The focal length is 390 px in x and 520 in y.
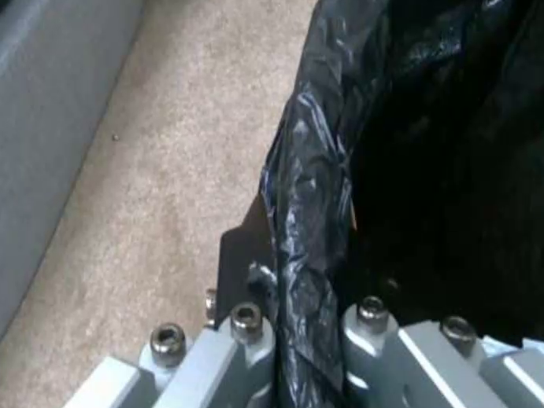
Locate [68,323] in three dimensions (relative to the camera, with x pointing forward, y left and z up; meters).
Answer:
(0.427, 0.241, -0.107)

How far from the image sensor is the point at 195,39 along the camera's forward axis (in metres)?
0.619

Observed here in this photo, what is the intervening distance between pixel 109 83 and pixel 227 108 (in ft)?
0.630

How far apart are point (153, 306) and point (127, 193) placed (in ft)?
0.442

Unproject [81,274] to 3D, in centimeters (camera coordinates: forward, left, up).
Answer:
(45.3, 23.8, -6.6)

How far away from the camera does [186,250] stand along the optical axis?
45.9cm

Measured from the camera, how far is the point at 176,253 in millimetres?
457

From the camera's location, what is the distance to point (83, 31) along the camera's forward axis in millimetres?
489

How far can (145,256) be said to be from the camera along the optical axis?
0.458 m

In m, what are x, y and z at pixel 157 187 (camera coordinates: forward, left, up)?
(0.501, 0.154, 0.016)

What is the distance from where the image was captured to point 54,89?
450 mm

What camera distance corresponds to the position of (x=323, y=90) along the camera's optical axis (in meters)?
0.128

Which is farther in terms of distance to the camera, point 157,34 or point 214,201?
point 157,34

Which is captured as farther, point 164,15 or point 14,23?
point 164,15

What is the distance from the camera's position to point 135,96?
0.577 m

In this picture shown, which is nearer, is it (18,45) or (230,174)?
(18,45)

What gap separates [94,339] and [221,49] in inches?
14.75

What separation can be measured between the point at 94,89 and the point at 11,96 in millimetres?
156

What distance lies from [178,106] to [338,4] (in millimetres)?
451

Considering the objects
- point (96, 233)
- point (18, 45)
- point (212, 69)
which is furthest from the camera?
point (212, 69)

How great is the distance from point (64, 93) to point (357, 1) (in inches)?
17.49

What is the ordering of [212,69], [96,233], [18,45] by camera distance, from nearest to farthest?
[18,45]
[96,233]
[212,69]

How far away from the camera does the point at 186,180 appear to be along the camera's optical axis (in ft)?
1.646
